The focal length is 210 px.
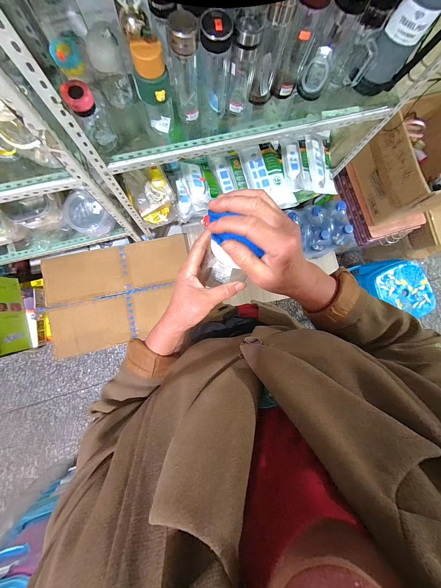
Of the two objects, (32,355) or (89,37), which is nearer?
(89,37)

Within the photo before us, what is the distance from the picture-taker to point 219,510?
13.4 centimetres

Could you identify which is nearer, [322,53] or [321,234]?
[322,53]

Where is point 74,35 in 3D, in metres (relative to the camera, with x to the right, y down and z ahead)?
(-0.313, -0.556, 0.458)

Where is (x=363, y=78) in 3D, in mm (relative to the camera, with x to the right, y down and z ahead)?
(391, -589, 583)

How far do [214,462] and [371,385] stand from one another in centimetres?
15.5

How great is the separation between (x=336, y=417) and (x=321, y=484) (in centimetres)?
4.8

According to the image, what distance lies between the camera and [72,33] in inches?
17.98

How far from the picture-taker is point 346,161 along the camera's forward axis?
33.94 inches

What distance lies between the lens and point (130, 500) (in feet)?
0.53

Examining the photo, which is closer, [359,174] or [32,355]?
[359,174]

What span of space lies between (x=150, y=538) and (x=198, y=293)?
221 mm

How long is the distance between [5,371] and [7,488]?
647 mm

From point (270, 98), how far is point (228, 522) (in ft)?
2.79

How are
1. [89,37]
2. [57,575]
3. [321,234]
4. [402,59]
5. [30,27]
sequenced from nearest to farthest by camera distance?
1. [57,575]
2. [89,37]
3. [30,27]
4. [402,59]
5. [321,234]

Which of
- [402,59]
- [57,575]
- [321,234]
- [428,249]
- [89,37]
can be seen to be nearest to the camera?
[57,575]

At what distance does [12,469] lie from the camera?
1.20 m

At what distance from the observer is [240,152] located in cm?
84.8

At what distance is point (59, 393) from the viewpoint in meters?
1.25

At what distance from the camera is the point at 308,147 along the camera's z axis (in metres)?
0.88

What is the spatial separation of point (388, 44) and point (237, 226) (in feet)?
2.40

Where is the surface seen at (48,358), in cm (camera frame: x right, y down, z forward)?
(-101.7, 38.5, 126.3)

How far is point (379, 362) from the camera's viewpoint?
0.23 meters
